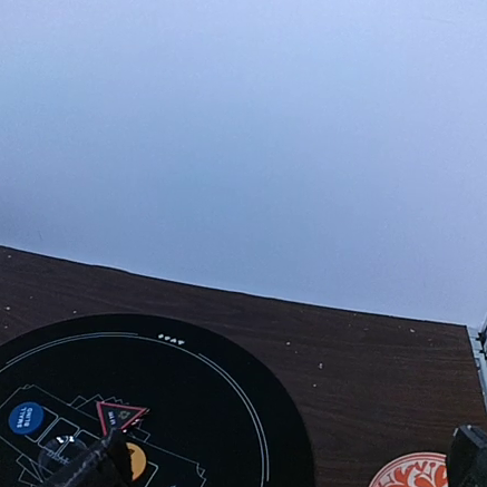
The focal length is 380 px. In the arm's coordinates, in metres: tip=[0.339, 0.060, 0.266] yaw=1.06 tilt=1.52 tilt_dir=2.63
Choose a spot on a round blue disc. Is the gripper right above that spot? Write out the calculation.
Round blue disc: pixel (28, 415)
Going straight down, the gripper lands: below the image
Error right in the image ≈ -0.294 m
Error up in the image ≈ 0.167 m
Image right, in the arm's axes = (cos(yaw), sin(yaw)) = (cos(1.06), sin(1.06)) = (0.489, 0.872)
Image up, in the arm's axes = (-sin(yaw), cos(yaw)) = (-0.872, 0.489)
Move = error right × image right + error up × image up = -0.294 × (0.489, 0.872) + 0.167 × (-0.872, 0.489) = (-0.289, -0.175) m
Goal = tip + move = (0.339, 0.060) + (-0.289, -0.175) = (0.050, -0.115) m
Length of the move = √((-0.289)² + (-0.175)²) = 0.338 m
Lined up (within 0.02 m)? 0.338 ≥ 0.02, so no
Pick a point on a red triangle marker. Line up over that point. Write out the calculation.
Red triangle marker: pixel (115, 415)
Going straight down, the gripper lands: below the image
Error right in the image ≈ -0.183 m
Error up in the image ≈ 0.192 m
Image right, in the arm's axes = (cos(yaw), sin(yaw)) = (cos(1.06), sin(1.06)) = (0.489, 0.872)
Image up, in the arm's axes = (-sin(yaw), cos(yaw)) = (-0.872, 0.489)
Move = error right × image right + error up × image up = -0.183 × (0.489, 0.872) + 0.192 × (-0.872, 0.489) = (-0.257, -0.066) m
Goal = tip + move = (0.339, 0.060) + (-0.257, -0.066) = (0.082, -0.006) m
Length of the move = √((-0.257)² + (-0.066)²) = 0.265 m
Lined up to begin with (within 0.02 m)? 0.265 ≥ 0.02, so no
